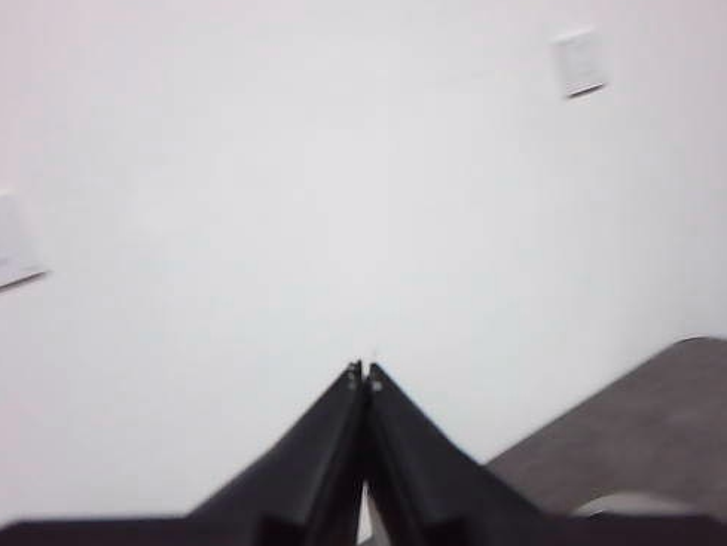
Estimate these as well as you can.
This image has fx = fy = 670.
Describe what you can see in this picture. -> Dark gripper fingers point toward a plain white wall carrying two small white plates, with a dark grey surface at the lower right and part of a pale rounded object near the bottom edge.
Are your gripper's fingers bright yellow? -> No, they're black.
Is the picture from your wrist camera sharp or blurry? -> It is rather blurry, with soft edges throughout.
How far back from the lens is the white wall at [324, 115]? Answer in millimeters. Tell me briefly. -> About 869 millimetres from the camera.
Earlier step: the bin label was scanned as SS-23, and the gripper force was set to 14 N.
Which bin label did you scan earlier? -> The bin label I scanned was SS-23.
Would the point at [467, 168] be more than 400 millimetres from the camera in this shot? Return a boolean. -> true
